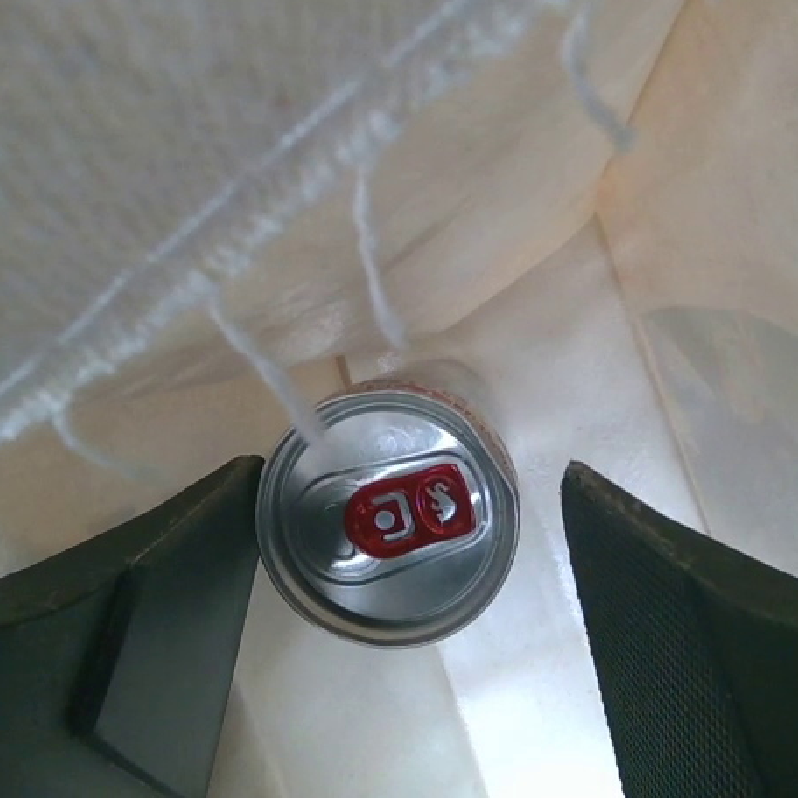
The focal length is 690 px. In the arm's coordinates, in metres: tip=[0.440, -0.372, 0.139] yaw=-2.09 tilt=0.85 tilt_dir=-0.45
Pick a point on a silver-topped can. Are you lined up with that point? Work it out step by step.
Silver-topped can: at (387, 520)
Where the gripper would land if lowered straight down: (408, 468)
Gap right in the picture ≈ -0.003 m
Gap up in the picture ≈ -0.009 m
Picture right, in the arm's axes = (cos(yaw), sin(yaw)) = (cos(-2.09), sin(-2.09)) = (-0.496, -0.868)
Picture up, in the arm's axes = (-sin(yaw), cos(yaw)) = (0.868, -0.496)
Move = gap right × picture right + gap up × picture up = -0.003 × (-0.496, -0.868) + (-0.009) × (0.868, -0.496) = (-0.006, 0.007) m
Goal = tip + move = (0.440, -0.372) + (-0.006, 0.007) = (0.434, -0.365) m
Length of the move = √((-0.006)² + 0.007²) = 0.009 m
Lined up (within 0.02 m)? 0.009 < 0.02, so yes
